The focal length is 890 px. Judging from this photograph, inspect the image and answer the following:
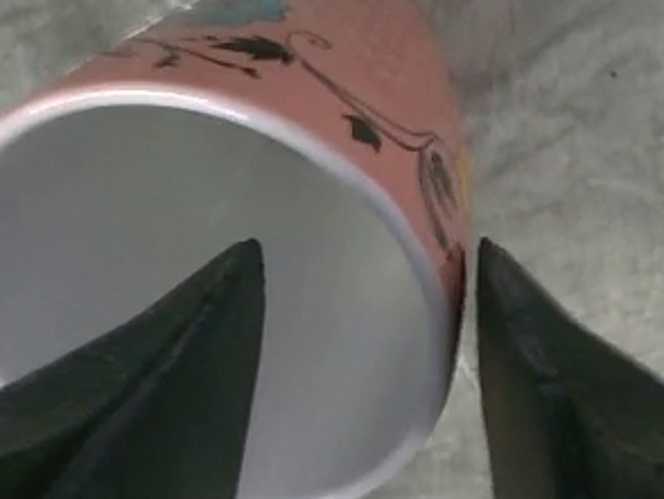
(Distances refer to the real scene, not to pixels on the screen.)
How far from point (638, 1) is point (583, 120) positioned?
0.032 meters

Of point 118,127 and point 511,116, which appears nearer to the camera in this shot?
point 118,127

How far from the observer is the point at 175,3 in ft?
0.728

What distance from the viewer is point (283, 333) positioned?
17.8 cm

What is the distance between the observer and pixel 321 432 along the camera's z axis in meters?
0.158

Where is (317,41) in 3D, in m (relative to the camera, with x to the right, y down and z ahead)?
(-0.002, -0.033, 0.140)

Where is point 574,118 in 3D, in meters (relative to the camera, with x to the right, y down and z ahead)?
(0.060, -0.032, 0.213)

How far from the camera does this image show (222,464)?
0.381 ft

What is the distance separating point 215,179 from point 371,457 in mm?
73

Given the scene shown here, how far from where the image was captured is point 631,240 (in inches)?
8.96

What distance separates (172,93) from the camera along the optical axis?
11.6 centimetres

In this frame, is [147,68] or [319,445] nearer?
[147,68]

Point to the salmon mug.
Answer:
(376,89)

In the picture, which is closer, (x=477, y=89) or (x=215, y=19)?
(x=215, y=19)

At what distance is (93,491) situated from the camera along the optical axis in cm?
7.1

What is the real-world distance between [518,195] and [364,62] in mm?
97

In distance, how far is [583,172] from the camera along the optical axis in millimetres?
220
